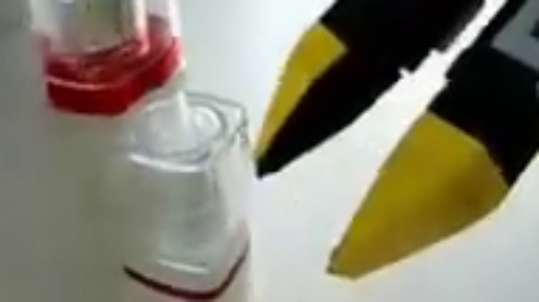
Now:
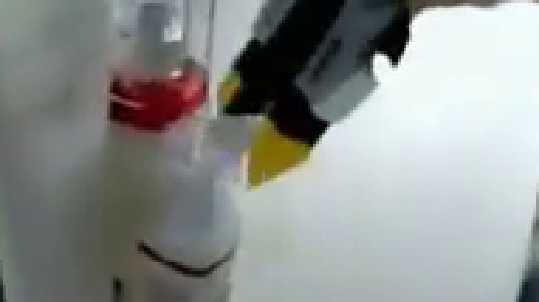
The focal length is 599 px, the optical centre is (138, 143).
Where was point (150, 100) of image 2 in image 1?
[105, 76]
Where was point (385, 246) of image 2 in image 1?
hidden
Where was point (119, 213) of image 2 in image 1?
[89, 226]
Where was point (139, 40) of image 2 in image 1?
out of view
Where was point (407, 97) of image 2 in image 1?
hidden
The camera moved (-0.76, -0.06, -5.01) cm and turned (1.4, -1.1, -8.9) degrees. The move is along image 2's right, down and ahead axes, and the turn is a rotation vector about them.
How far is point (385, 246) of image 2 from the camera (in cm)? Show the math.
Match in image 1: hidden, so can't triangulate
Estimated depth: about 31.9 cm
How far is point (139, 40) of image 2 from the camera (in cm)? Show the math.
Match in image 1: out of view, so can't triangulate
Estimated depth: about 19.1 cm
